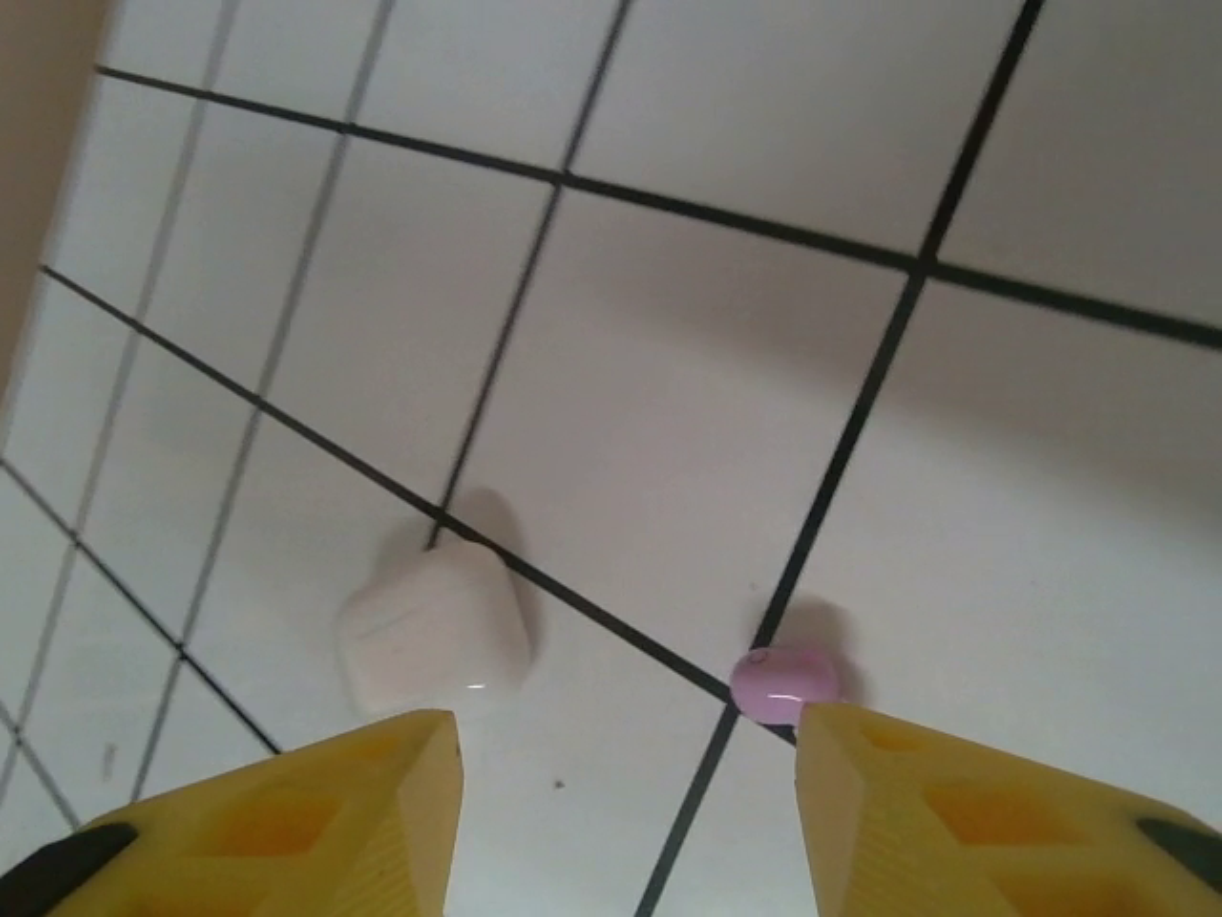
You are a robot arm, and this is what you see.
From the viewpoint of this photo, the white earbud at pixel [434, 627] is 7.5 in away.
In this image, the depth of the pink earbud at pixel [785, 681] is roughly 5.9 in.
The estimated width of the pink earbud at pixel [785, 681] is 0.9 in.
